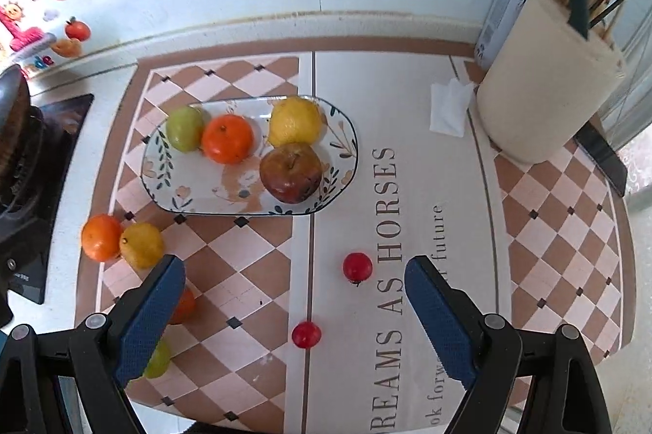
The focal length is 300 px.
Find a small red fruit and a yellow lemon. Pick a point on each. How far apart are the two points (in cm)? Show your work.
Small red fruit: pixel (356, 266), depth ≈ 30.0 cm
Yellow lemon: pixel (294, 123), depth ≈ 32.9 cm
Offset in the image plane ≈ 16.5 cm
Depth offset = 32.9 - 30.0 = 2.9 cm
Total distance = sqrt(offset in the image plane^2 + depth offset^2) = sqrt(16.5^2 + 2.9^2) = 16.8 cm
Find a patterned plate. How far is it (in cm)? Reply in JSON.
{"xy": [183, 182], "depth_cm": 37.8}
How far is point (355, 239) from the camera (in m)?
0.33
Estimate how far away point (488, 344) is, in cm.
5.9
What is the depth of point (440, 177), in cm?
34.8
